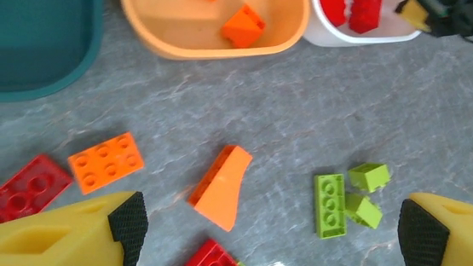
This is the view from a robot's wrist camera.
From the camera's view, which side of the lime green lego at [328, 186] faces away from the orange brick at [243, 30], left or right, so a sideways reach there won't hit the orange brick at [243, 30]?
A: right
B: left
A
Which half of the picture would contain the orange lego at [97, 166], left or right, after a flip that keeps the left and right edges where they are?
A: left
B: right
A
Moving the center of a region of interest from the orange brick at [243, 30] over to the lime green lego at [328, 186], is the horizontal move to the right or left?
A: left
B: right
B
